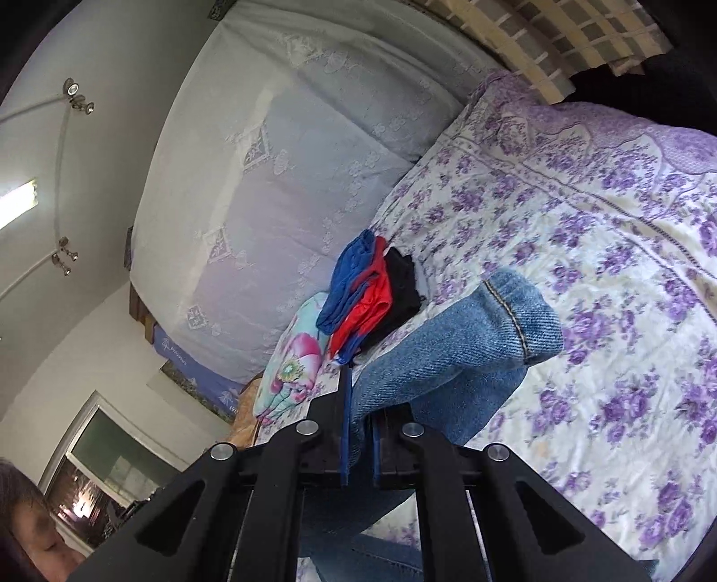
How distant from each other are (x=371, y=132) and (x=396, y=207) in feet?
0.80

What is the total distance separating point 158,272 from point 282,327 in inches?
30.82

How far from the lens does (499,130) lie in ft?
1.64

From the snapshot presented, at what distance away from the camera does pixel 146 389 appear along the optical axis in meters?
1.59

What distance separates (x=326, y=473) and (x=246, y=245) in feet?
3.63

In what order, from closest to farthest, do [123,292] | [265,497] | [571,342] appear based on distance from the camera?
[265,497] < [571,342] < [123,292]

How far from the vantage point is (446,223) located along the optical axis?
64.5 centimetres

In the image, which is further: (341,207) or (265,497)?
(341,207)

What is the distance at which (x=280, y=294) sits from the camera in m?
1.14

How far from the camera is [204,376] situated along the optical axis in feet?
5.54

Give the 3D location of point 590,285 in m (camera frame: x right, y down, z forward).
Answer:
(0.245, -0.021, 0.218)

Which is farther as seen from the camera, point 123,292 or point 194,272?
point 123,292

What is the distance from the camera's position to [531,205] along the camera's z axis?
39.4cm

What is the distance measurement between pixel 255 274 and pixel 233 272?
0.370 ft

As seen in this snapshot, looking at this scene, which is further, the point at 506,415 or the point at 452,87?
the point at 452,87

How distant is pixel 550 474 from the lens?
14.9cm

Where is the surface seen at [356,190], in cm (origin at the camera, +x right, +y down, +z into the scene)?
(-1.2, -36.0, 80.9)

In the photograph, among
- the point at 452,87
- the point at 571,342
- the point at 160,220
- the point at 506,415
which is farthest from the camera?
the point at 160,220

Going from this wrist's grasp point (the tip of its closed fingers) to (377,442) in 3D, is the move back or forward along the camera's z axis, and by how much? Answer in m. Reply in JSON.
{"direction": "back", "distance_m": 0.056}

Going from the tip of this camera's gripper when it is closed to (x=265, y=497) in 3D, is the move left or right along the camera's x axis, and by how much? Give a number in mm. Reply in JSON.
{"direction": "left", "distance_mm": 22}

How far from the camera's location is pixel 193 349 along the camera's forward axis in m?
1.38

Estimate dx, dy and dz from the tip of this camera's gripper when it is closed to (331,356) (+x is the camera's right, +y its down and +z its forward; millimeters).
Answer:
(-70, 83, 516)

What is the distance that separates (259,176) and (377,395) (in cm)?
99.0

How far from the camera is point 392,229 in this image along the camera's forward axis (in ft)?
2.58

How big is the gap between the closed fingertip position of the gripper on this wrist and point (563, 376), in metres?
0.20

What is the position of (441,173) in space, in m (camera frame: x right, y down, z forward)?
(0.213, -0.348, 0.646)

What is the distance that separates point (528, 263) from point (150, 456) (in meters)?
2.39
